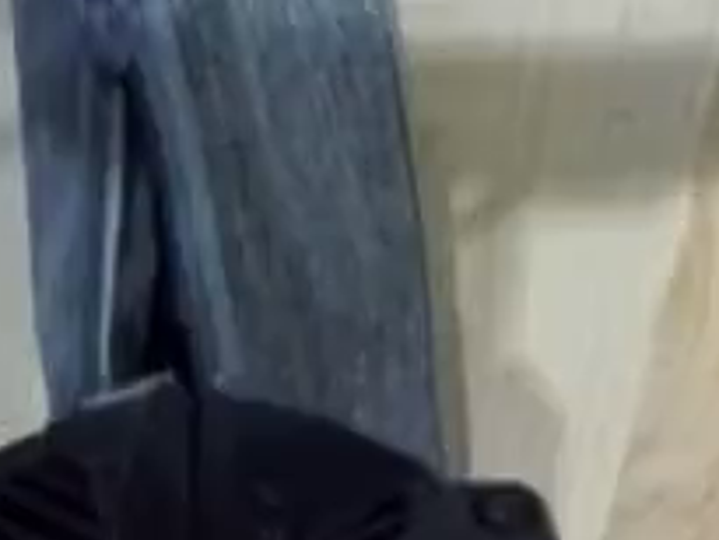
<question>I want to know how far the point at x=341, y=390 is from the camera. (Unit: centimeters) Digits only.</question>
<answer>23.8</answer>
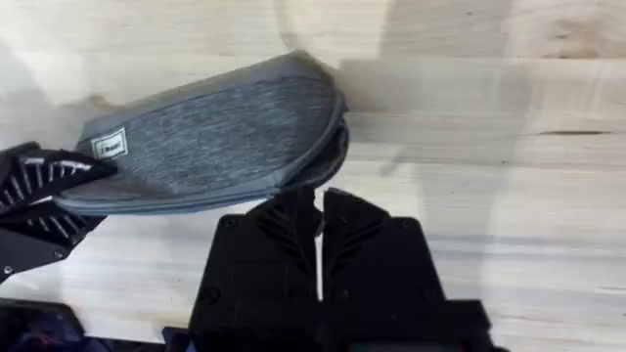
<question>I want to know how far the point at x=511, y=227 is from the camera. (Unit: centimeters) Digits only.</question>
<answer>33.7</answer>
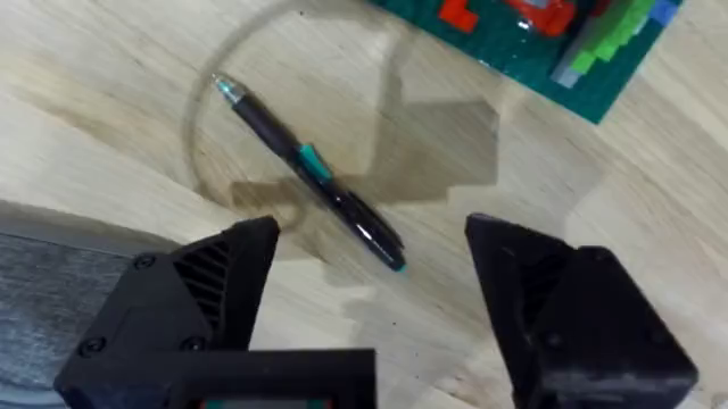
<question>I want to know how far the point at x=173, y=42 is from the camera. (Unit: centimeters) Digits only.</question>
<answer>19.8</answer>
